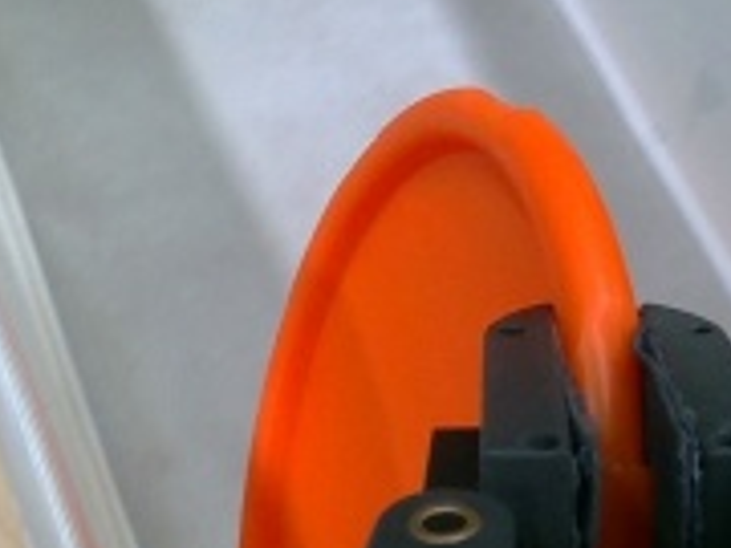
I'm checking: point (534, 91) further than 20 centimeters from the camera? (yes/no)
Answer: Yes
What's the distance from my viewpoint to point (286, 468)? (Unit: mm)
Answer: 250 millimeters
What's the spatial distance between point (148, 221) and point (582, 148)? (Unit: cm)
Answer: 18.9 centimeters
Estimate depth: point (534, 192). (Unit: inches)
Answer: 5.2 inches
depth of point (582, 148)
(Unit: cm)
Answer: 39.9 centimeters
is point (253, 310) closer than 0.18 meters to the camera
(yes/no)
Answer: No
